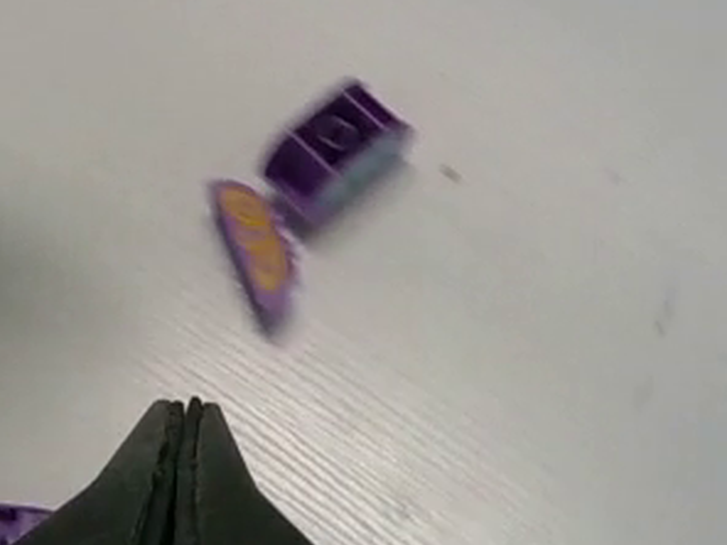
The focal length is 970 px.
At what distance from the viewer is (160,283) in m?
0.427

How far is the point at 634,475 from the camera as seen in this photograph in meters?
0.406

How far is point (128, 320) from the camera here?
420 millimetres

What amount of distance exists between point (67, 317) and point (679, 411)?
26.5cm

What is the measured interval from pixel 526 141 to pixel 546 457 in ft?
0.489

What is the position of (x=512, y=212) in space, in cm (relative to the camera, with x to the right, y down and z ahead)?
(6.5, -2.7, 45.0)

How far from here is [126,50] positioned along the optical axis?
475mm

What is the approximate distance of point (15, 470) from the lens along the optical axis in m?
0.391

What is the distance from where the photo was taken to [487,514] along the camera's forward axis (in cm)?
39.6

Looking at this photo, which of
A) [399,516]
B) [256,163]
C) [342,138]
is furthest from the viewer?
[256,163]

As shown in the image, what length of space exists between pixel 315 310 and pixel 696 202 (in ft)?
0.584

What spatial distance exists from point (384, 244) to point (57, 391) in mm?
159

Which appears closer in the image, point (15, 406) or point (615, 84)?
point (15, 406)

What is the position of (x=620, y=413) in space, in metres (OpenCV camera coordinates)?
(0.105, 0.059, 0.416)

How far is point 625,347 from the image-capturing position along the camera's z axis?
1.401 feet

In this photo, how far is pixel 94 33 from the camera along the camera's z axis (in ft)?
1.569

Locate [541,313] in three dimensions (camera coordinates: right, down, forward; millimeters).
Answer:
(76, 18, 432)

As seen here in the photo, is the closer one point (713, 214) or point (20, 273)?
point (20, 273)

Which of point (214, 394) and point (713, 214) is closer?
point (214, 394)

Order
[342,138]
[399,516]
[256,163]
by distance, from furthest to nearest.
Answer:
[256,163], [342,138], [399,516]

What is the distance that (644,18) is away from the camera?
49.4 centimetres

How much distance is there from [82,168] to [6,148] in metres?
0.040

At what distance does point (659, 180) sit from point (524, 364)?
11.0 cm
